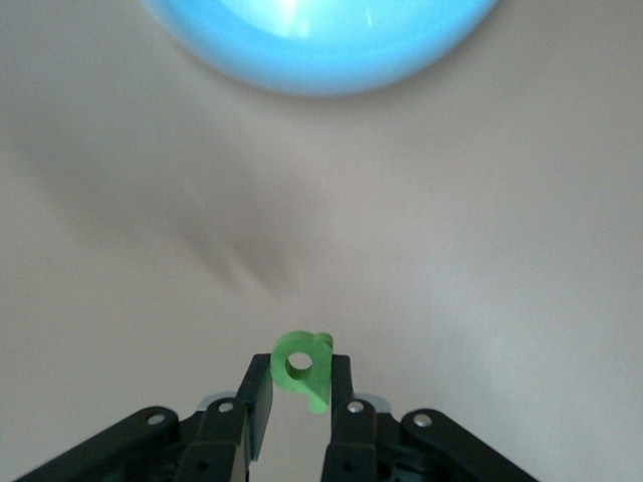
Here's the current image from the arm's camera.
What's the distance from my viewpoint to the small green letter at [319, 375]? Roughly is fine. It's 15 cm away.
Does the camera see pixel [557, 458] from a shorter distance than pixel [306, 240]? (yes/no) No.
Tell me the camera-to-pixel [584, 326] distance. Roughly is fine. I'd say 23 cm.
